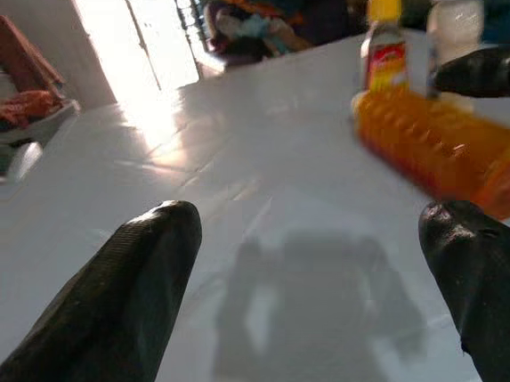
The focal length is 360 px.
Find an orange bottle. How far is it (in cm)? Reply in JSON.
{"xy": [461, 156], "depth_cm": 24.4}
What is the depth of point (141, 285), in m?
0.066
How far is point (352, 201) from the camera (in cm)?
29.9
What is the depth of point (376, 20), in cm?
36.9
